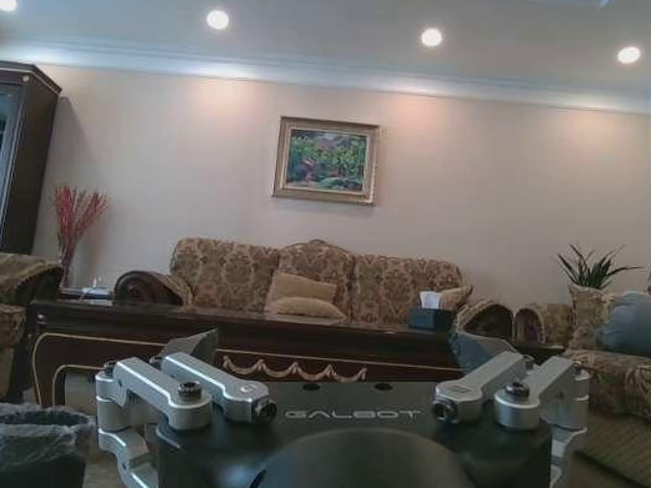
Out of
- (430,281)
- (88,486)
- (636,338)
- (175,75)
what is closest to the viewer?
(88,486)

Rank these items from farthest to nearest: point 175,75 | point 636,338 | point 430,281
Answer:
point 175,75 > point 430,281 > point 636,338

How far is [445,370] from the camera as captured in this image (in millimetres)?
1576

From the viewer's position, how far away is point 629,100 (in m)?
4.025

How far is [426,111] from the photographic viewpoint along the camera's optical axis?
394.0cm

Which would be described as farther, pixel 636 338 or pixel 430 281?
pixel 430 281

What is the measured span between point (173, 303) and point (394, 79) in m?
2.507

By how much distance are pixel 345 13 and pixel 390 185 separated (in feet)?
4.295

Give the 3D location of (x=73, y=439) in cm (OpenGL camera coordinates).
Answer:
(-53.2, -41.4, -102.0)

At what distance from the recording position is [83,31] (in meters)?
3.744

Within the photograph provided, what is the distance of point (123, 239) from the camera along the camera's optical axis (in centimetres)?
371.2

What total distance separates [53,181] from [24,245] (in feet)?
1.801

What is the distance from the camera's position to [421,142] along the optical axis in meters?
3.907

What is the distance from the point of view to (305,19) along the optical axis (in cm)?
337.4

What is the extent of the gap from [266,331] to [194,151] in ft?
8.614

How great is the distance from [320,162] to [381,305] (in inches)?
48.57

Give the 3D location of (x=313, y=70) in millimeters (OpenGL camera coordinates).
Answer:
(-103, 1416, -3932)

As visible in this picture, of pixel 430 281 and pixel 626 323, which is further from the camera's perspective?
pixel 430 281

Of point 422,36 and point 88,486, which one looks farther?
point 422,36

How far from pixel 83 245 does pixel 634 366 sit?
355.2 cm

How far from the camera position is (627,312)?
6.913 feet

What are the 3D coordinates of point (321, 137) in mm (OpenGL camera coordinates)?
(-32, 844, -3861)

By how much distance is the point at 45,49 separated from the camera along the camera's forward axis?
3.875 meters
